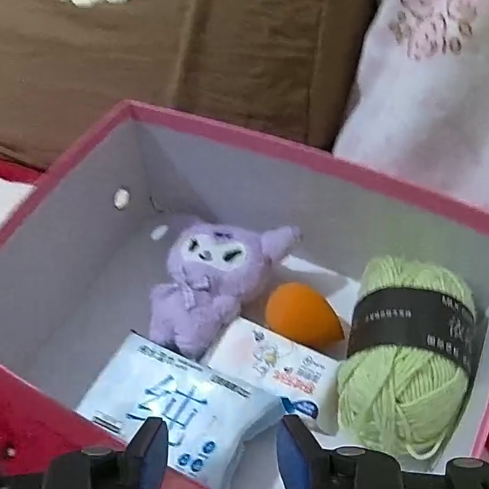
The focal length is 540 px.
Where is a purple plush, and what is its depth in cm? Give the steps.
Position in the image: (219, 267)
Edges: (161, 345), (245, 229)
Size in pixels = sqrt((245 - 161)^2 + (345 - 229)^2) = 143 px
True size: about 9.8 cm
Distance from the camera = focal length * true size / size in pixels = 540 * 9.8 / 143 = 37.0 cm
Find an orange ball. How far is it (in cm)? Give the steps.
Position in the image: (299, 312)
Edges: (294, 341), (318, 293)
Size in pixels = sqrt((318 - 294)^2 + (341 - 293)^2) = 54 px
True size: about 3.5 cm
Distance from the camera = focal length * true size / size in pixels = 540 * 3.5 / 54 = 35.0 cm
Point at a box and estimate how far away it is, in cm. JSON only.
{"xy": [72, 267], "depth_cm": 37.8}
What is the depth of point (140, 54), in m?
0.38
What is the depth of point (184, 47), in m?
0.35
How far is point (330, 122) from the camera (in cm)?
38.2
